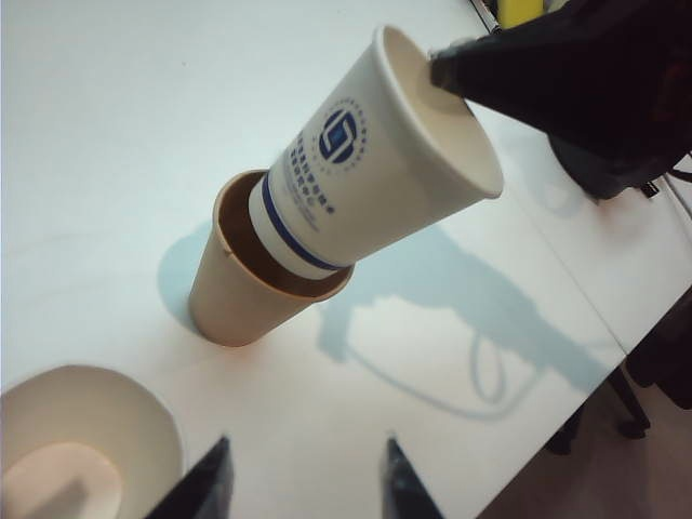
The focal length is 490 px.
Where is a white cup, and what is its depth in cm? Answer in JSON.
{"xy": [395, 154], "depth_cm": 15.8}
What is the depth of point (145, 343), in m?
0.276
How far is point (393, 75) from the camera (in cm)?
15.1
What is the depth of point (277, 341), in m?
0.318
